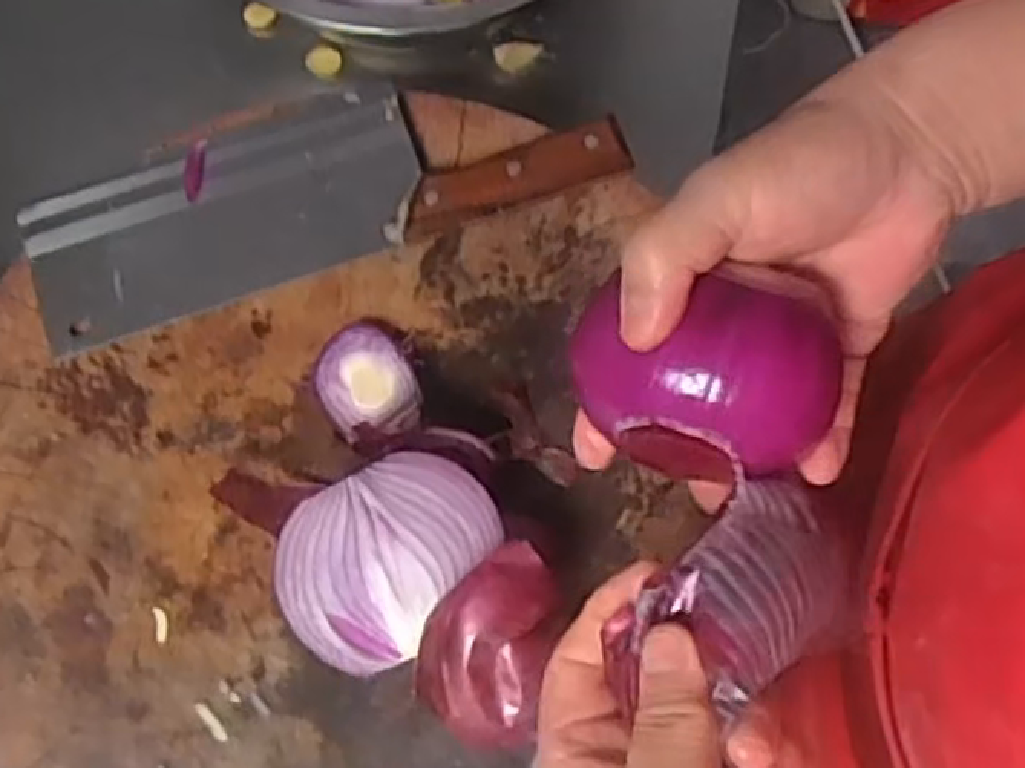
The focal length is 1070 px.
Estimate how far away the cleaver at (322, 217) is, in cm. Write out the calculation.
Endpoints: (39, 310), (616, 121)
True size ~ 31.0 cm
Apparent size = sqrt((616 - 39)**2 + (310 - 121)**2) = 607 px
Distance = focal length * true size / apparent size = 1070 * 31.0 / 607 = 54.6 cm
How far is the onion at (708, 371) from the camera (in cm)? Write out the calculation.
Endpoints: (572, 373), (844, 373)
True size ~ 9.8 cm
Apparent size = 844 - 572 = 272 px
Distance = focal length * true size / apparent size = 1070 * 9.8 / 272 = 38.6 cm
